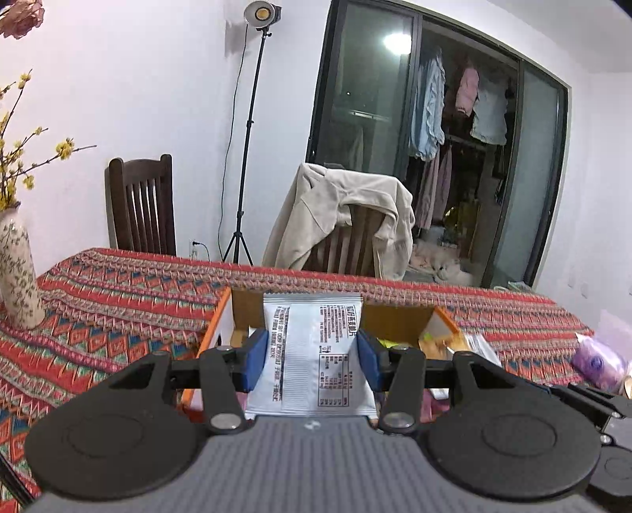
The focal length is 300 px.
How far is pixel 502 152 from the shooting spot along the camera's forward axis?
2879 millimetres

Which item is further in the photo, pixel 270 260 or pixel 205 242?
pixel 205 242

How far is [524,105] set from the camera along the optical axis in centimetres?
174.2

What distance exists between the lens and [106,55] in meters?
0.480

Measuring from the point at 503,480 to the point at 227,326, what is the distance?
389mm

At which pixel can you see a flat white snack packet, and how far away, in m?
[314,355], 0.139 m

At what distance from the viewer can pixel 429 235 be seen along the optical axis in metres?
3.611

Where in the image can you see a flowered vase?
(16, 276)

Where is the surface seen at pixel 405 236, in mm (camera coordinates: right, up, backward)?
(391, 107, -1203)

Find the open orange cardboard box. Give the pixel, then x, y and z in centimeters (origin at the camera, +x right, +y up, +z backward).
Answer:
(215,316), at (-11.5, -6.4, -33.3)

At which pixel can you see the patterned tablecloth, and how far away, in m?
(119, 300), 0.436 m

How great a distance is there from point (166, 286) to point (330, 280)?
0.347 meters

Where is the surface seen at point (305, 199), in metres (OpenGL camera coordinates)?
(-0.028, 0.246, -1.149)

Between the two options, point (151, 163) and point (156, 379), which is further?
point (151, 163)

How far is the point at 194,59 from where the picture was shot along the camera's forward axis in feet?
3.351

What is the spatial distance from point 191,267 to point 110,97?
54.6 centimetres

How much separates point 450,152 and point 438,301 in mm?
2935

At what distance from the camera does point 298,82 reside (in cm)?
161.2

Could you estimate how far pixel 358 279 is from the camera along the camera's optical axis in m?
0.678

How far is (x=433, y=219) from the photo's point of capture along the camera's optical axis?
3.405 meters

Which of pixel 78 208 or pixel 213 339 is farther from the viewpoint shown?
pixel 78 208
